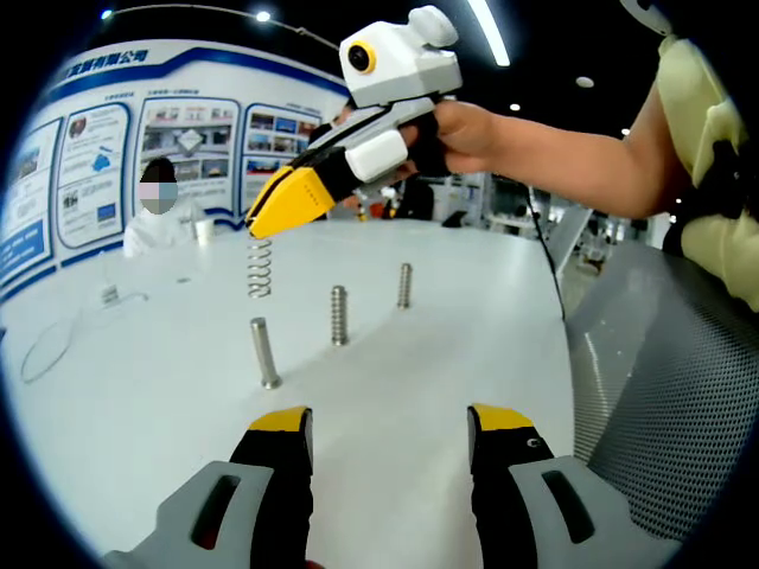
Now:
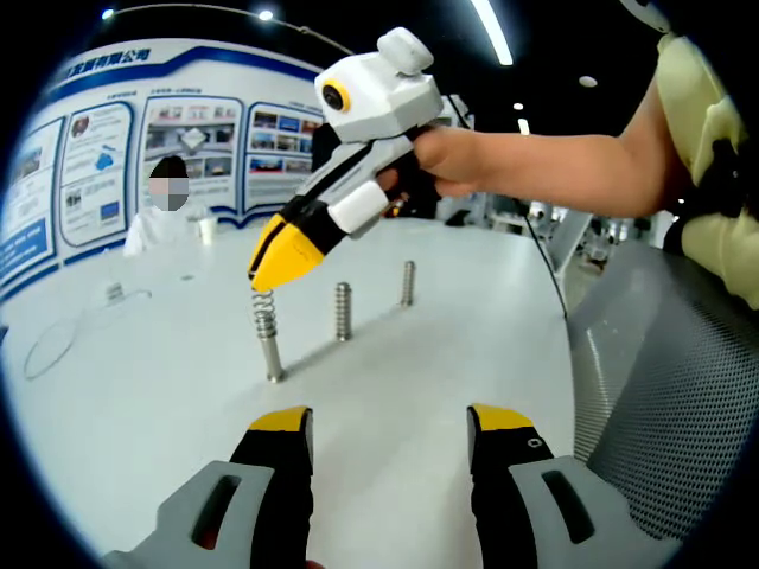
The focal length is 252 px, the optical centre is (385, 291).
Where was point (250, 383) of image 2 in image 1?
[245, 389]
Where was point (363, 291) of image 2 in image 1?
[359, 294]
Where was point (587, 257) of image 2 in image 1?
[584, 258]
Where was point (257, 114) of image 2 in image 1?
[254, 115]
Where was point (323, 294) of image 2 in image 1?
[318, 299]
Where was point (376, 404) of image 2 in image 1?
[373, 409]
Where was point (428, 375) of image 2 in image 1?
[426, 378]
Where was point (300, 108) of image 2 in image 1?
[297, 109]
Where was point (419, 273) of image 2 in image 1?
[415, 275]
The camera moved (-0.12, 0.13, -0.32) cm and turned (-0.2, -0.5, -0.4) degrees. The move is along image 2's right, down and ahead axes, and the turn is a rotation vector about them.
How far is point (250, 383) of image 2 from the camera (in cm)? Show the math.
In image 1: (245, 389)
Lens distortion: too large to triangulate
Depth by eye ≈ 17.3 cm
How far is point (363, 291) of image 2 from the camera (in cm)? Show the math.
In image 1: (359, 294)
Lens distortion: small
Corrected for the turn = (359, 294) rotated by (0.2, 0.5, 0.4) degrees = (361, 293)
Shift in x = 361 - 363 = -2 px, too small to triangulate
Depth by eye ≈ 37.6 cm
